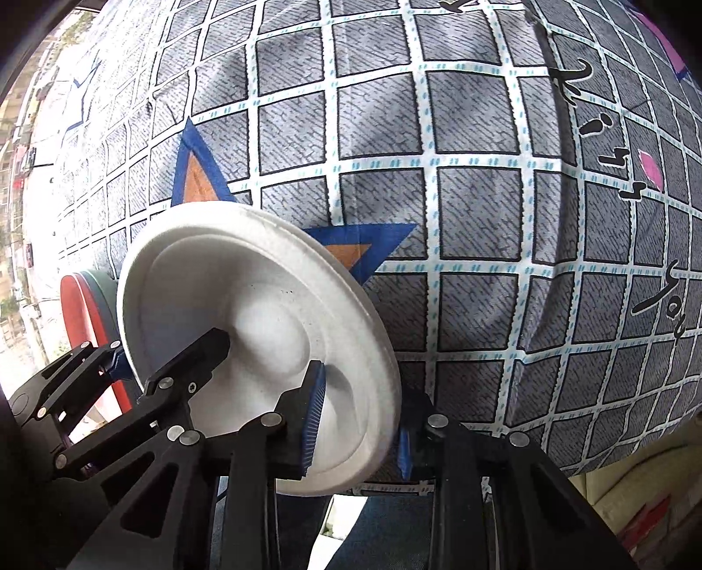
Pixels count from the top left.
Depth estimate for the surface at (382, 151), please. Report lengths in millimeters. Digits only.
119
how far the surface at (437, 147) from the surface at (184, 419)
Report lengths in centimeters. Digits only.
16.3
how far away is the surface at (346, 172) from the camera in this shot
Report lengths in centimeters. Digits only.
12.6
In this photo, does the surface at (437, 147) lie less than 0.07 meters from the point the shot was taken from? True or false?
false
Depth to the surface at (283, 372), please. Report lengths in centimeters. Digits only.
14.5
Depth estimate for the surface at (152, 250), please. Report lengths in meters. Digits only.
0.095
